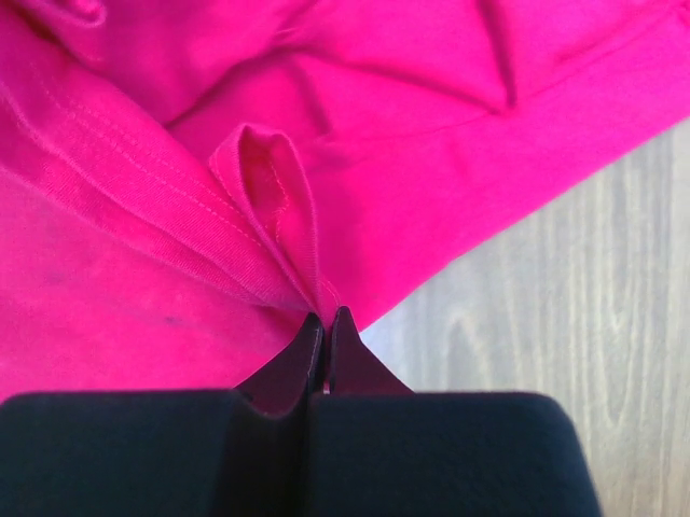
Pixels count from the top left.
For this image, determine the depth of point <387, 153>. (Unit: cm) 19.8
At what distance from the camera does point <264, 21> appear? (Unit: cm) 16.8
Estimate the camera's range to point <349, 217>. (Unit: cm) 20.1
